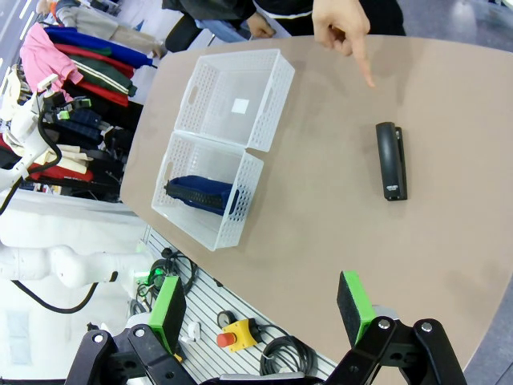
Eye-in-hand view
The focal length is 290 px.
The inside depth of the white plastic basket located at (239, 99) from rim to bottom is 7.2 cm.
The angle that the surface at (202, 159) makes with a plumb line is 88 deg.
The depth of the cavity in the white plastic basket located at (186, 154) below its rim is 7.1 cm.
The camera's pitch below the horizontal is 49 deg.
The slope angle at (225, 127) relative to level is 0 deg.
